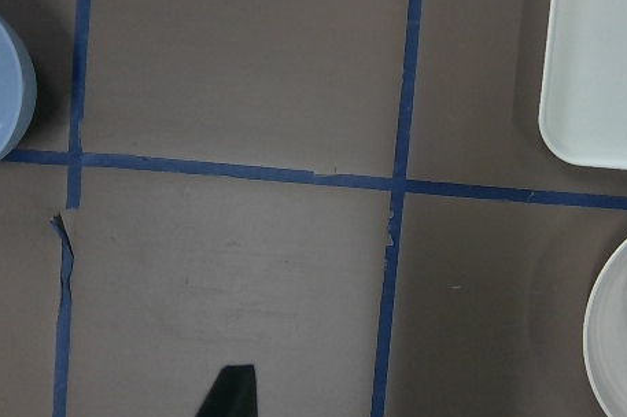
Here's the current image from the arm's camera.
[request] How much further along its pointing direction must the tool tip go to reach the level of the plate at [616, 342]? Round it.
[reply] Roughly 31 centimetres.
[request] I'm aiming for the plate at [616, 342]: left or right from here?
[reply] Right.
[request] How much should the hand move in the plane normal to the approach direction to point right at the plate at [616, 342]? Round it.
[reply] Right 15 centimetres / down 12 centimetres.
